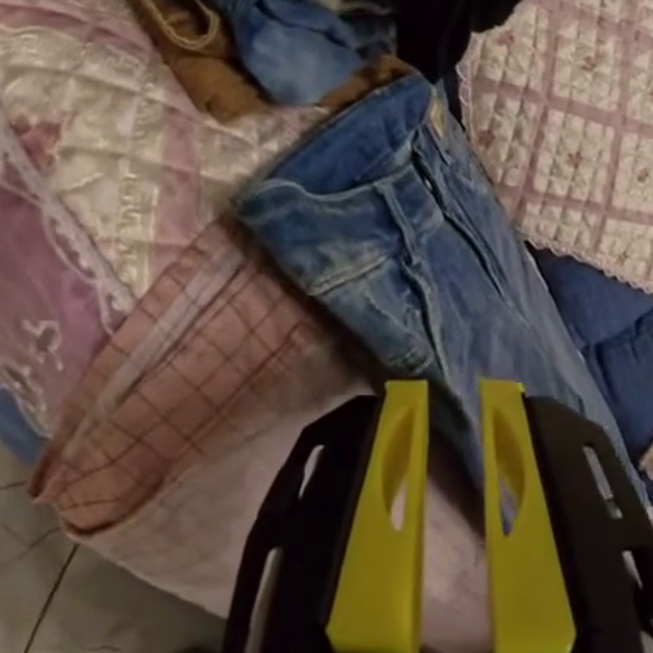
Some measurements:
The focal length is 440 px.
Could you check which is nearer to the camera, the spot at (202, 134) or the spot at (622, 269)? The spot at (202, 134)
How far is the spot at (321, 288) away from the spot at (342, 224), in centimetres? No need to be exact. Approx. 8 cm
Of the two, the spot at (296, 202) and the spot at (75, 288), which one is farther back? The spot at (296, 202)
Can you tell how far the spot at (131, 207) is from the camera, in centimetres? No need to be exact. Approx. 26 cm
Find the depth of the spot at (342, 224). (in centimetres) No need to be exact. Approx. 37 cm
If I'm looking through this camera, how far away is the spot at (321, 288), in centimetres? No need to be exact. Approx. 32 cm
